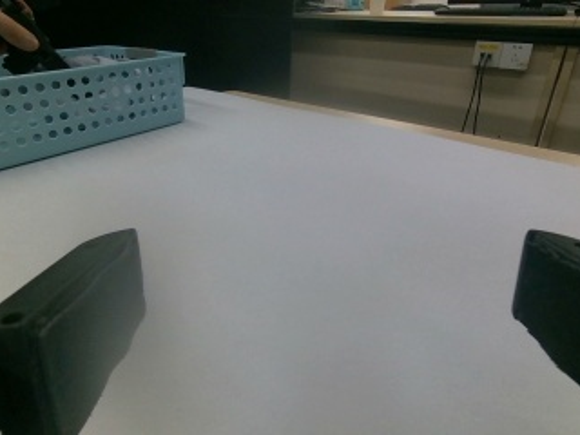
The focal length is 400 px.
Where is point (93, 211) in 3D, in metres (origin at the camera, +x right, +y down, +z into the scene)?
(-0.156, -0.005, 0.313)

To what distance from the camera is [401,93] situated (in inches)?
60.06

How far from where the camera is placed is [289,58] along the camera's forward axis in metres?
1.422

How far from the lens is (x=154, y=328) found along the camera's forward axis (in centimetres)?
20.3

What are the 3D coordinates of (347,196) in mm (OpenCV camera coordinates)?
(47, -17, 324)

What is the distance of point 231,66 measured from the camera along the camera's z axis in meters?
1.222

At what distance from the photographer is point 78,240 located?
27.7 cm

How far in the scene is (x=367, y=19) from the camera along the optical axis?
1423 mm

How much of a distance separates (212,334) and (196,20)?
1.095 metres

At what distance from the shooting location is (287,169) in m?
0.375

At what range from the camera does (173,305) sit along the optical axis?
0.217m

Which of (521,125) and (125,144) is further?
(521,125)

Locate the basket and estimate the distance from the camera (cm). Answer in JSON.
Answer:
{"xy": [46, 109], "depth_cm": 39.0}

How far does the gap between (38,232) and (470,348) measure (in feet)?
0.953

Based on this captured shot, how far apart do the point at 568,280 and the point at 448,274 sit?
0.545 ft

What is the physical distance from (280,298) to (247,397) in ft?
0.209

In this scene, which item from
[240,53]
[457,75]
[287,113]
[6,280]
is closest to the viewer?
[6,280]

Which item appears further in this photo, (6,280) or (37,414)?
(6,280)
